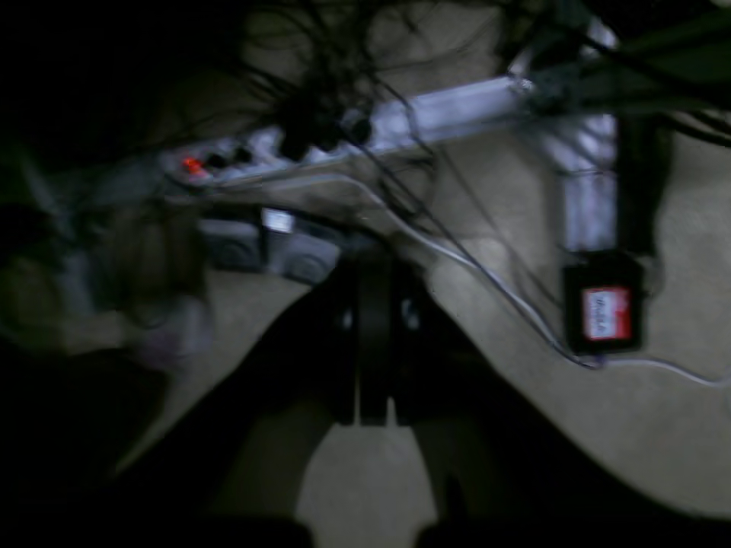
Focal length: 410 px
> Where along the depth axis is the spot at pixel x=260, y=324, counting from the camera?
28.2 in
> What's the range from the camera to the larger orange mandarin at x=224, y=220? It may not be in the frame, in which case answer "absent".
absent
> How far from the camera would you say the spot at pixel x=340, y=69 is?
22.2 in
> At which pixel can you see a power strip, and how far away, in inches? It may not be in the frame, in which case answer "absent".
x=270, y=145, 20.9 in
